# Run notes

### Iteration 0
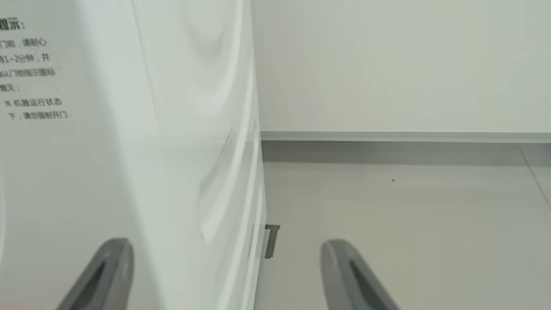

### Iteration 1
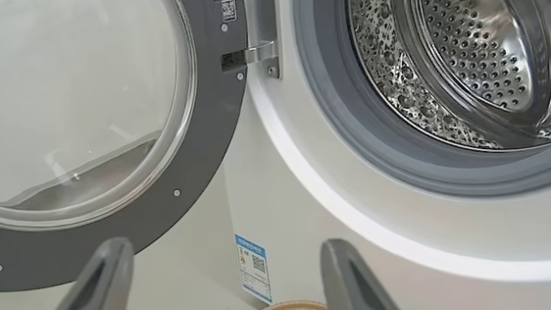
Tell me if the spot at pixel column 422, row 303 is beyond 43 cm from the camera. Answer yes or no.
yes

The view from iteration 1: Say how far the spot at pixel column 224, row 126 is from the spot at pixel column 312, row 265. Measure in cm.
23.0 cm

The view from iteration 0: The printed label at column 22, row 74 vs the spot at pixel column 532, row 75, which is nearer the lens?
the printed label at column 22, row 74

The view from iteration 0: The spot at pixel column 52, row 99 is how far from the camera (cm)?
21.7 cm

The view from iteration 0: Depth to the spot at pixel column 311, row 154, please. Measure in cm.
105.5 cm

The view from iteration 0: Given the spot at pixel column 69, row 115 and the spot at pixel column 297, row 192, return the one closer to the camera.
the spot at pixel column 69, row 115

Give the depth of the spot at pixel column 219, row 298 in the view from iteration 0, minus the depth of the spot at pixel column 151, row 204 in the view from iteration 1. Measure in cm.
-10.0 cm

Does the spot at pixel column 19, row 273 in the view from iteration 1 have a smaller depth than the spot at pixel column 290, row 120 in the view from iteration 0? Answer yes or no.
yes

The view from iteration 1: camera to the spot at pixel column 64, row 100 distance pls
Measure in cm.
42.9 cm

